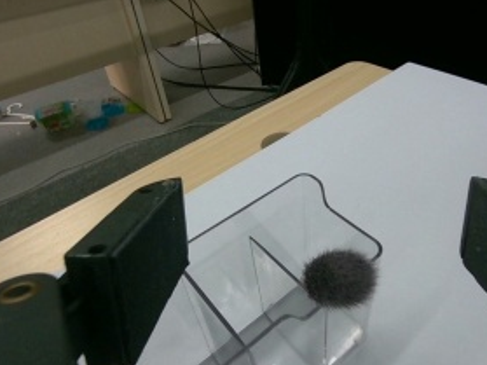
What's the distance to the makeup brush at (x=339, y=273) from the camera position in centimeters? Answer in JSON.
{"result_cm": 13.0}
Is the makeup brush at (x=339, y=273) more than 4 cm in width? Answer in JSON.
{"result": false}
